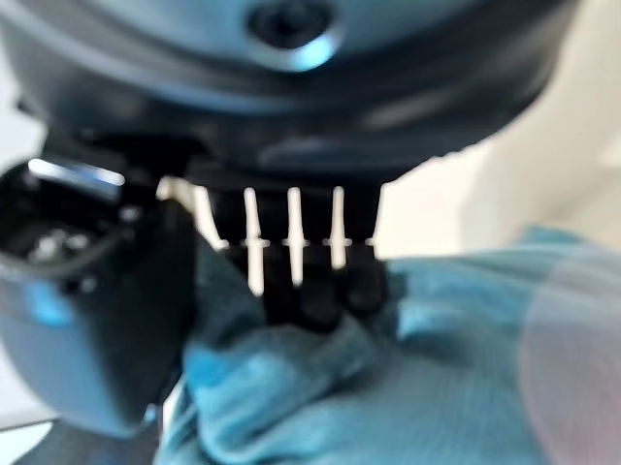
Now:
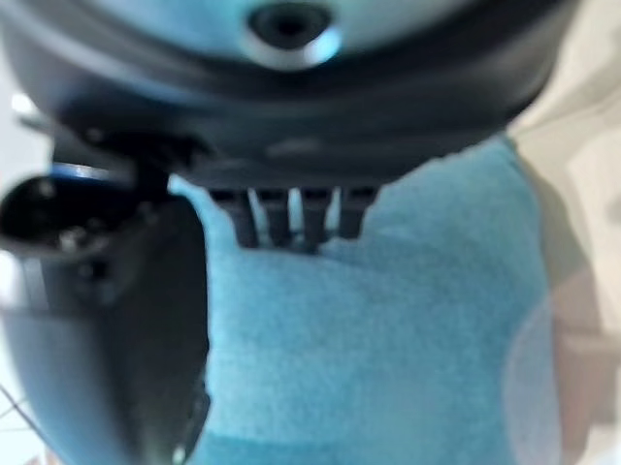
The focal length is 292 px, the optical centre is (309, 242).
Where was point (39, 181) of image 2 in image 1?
on the gripper
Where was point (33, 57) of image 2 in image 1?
on the gripper
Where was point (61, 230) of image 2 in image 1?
on the gripper
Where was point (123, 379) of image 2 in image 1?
on the gripper
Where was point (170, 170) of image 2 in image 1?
on the gripper
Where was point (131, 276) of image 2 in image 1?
on the gripper
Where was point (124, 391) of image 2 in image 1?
on the gripper
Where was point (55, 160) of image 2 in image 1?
on the gripper
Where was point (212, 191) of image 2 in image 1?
on the gripper
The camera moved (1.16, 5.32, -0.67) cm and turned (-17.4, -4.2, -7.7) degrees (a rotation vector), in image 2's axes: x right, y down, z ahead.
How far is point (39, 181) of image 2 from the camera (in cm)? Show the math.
Match in image 1: it moves with the camera, so can't triangulate
Depth by eye ≈ 5.9 cm
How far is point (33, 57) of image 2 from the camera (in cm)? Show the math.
Match in image 1: it moves with the camera, so can't triangulate
Depth by eye ≈ 4.4 cm
